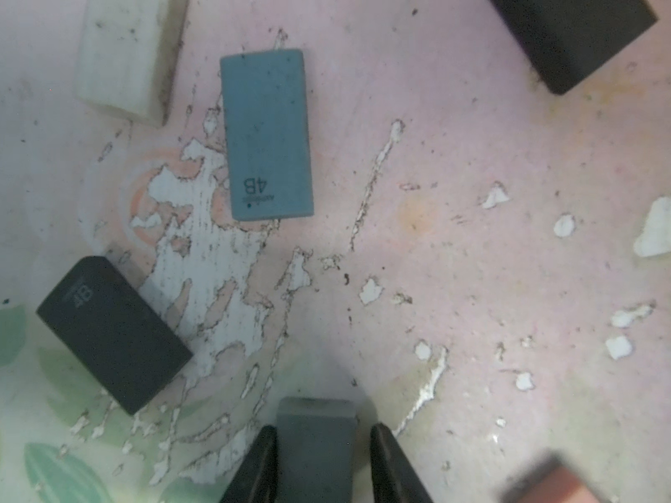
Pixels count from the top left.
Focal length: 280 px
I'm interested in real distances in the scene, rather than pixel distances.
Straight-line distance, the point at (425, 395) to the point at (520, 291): 4 cm.
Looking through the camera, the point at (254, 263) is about 9 cm away.
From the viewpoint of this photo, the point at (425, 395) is 9 cm away.
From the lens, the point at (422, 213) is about 9 cm away.
